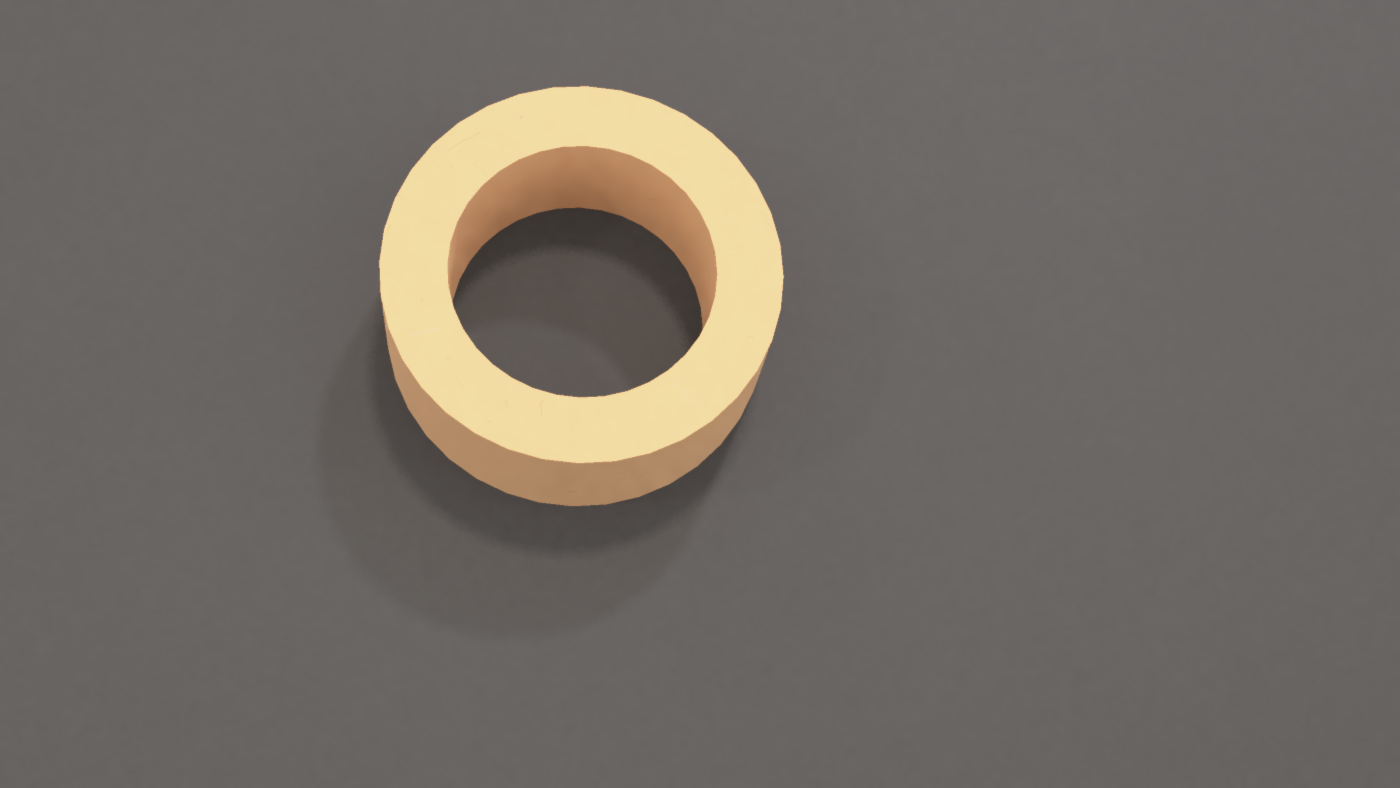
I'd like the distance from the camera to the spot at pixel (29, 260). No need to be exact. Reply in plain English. Depth: 0.27 metres.
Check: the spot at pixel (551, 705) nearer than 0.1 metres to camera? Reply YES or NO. NO
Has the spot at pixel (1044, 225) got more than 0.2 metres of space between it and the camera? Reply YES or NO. YES
